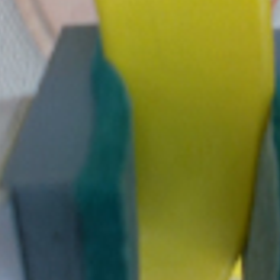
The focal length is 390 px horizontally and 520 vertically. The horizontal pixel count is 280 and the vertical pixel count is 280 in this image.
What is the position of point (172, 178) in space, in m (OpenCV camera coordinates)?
(0.005, 0.005, 0.065)

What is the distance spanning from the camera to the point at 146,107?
0.205ft

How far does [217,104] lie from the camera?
61mm

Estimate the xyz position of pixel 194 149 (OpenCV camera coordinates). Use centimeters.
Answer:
(0.9, 0.1, 6.4)

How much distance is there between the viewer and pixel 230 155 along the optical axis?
64 millimetres

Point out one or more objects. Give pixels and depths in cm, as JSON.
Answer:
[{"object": "yellow banana", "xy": [188, 120], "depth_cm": 6.2}]

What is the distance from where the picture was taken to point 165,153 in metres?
0.064

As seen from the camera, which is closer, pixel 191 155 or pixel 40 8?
pixel 191 155

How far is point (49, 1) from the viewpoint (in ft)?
0.659

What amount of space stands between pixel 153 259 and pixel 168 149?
0.053 ft

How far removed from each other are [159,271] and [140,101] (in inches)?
0.96

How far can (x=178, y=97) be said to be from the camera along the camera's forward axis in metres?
0.062

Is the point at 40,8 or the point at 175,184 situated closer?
the point at 175,184

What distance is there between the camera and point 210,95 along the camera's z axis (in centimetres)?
6.1

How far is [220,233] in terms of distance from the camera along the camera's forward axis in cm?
6.8
